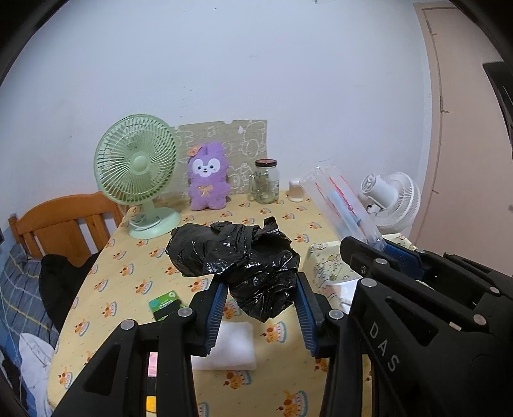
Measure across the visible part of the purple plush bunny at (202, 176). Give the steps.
Physical size ≈ 12.3 cm
Edge pixels: (188, 177), (226, 175)
Size in pixels = √((226 − 188)² + (177 − 175)²) = 38 px
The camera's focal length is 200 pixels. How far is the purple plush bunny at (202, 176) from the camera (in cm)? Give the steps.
Depth = focal length × physical size ÷ size in pixels = 200 × 12.3 ÷ 38 = 64.7 cm
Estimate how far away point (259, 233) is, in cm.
11.5
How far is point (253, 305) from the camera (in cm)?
10.8
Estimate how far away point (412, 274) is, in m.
0.093
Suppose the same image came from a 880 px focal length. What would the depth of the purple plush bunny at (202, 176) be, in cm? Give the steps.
Depth = focal length × physical size ÷ size in pixels = 880 × 12.3 ÷ 38 = 284.8 cm
